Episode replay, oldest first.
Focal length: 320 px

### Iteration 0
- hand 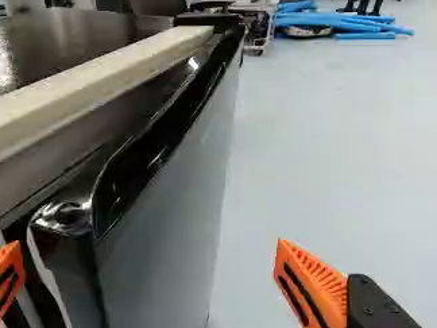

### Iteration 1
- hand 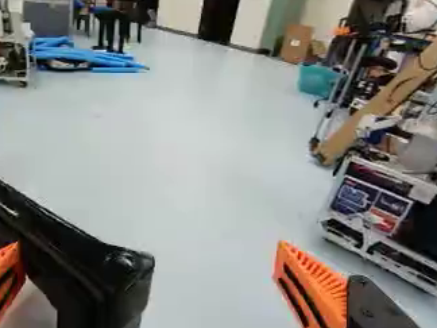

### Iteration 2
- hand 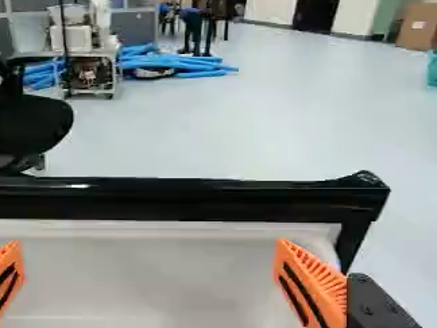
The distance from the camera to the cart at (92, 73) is 282 centimetres.
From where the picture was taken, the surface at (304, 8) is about 743 centimetres away.
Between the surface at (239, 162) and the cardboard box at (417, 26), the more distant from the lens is the cardboard box at (417, 26).
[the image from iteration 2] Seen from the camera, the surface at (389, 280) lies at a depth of 136 centimetres.
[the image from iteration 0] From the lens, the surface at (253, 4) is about 307 centimetres away.
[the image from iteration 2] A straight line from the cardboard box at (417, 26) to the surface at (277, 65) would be 289 centimetres long.
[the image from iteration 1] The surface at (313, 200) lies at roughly 204 centimetres from the camera.
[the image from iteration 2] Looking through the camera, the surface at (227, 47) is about 539 centimetres away.
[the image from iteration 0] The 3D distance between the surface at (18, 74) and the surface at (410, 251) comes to 136 centimetres.
